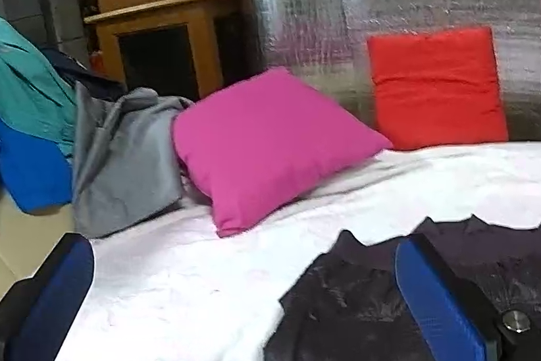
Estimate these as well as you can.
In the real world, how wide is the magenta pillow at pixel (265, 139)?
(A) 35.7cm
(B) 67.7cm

A

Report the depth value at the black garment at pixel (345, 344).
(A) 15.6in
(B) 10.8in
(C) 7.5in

A

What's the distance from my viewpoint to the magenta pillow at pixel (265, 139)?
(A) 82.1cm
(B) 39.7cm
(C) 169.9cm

A

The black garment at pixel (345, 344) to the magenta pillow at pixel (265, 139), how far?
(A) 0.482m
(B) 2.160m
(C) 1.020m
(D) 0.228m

A

